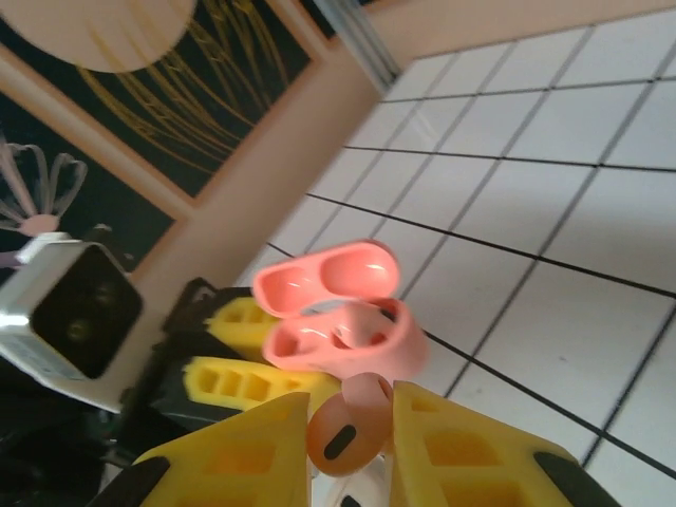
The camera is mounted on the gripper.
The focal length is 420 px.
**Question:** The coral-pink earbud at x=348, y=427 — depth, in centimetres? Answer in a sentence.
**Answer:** The estimated depth of the coral-pink earbud at x=348, y=427 from the camera is 8.5 cm.

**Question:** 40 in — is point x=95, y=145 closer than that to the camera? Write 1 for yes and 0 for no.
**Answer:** 1

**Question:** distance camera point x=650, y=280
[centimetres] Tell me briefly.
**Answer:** The distance between the lens and point x=650, y=280 is 27.7 cm.

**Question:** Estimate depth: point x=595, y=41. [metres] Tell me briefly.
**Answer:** In camera coordinates, point x=595, y=41 has a depth of 0.448 m.

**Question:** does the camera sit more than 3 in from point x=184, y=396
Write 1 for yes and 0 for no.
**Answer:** 1

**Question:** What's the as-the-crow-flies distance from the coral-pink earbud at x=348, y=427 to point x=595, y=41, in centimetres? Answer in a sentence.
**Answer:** The Euclidean distance from the coral-pink earbud at x=348, y=427 to point x=595, y=41 measures 53.0 cm.

